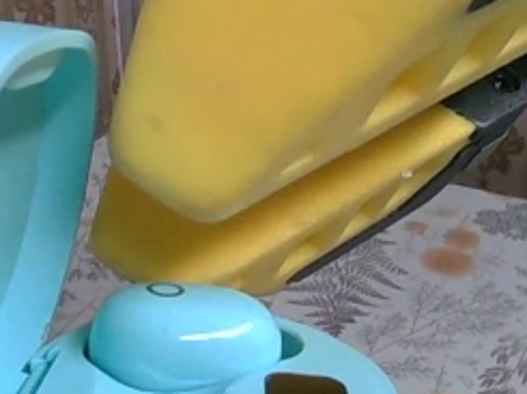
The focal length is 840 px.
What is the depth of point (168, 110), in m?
0.09
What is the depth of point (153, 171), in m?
0.09
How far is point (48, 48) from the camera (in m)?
0.07
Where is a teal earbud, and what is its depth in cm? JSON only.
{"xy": [179, 336], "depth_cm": 8.5}
